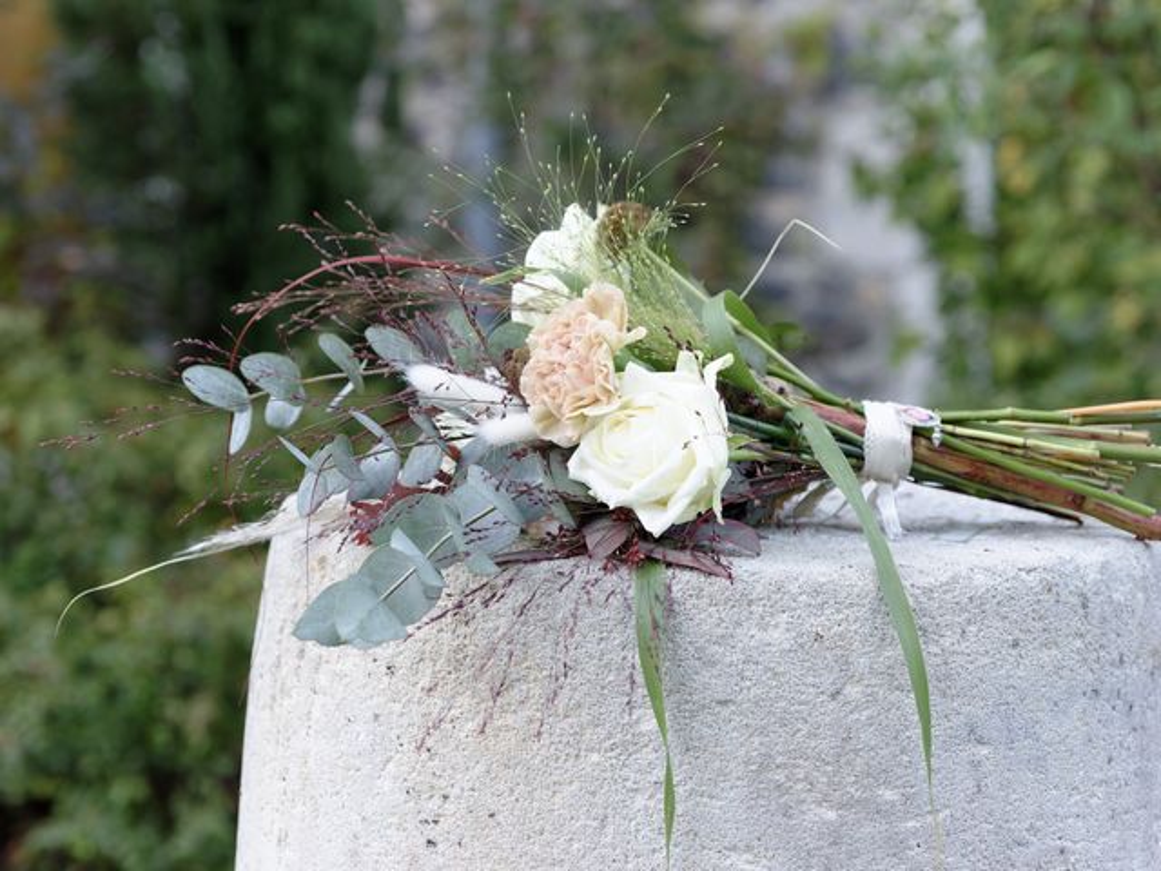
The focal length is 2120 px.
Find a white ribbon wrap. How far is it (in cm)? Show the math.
Pixel: (891, 454)
Edges: (887, 536), (897, 403)
Apparent size = √((897 - 887)² + (536 - 403)²) = 133 px
Physical size ≈ 5.8 cm
Depth = focal length × physical size / apparent size = 2120 × 5.8 / 133 = 92.5 cm
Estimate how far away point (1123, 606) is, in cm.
87.3
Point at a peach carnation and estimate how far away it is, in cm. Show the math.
Pixel: (575, 363)
Edges: (548, 440), (606, 283)
Apparent size = √((606 - 548)² + (440 - 283)²) = 167 px
Physical size ≈ 6.7 cm
Depth = focal length × physical size / apparent size = 2120 × 6.7 / 167 = 85.1 cm
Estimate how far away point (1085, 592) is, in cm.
86.1
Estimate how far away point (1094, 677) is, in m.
0.862
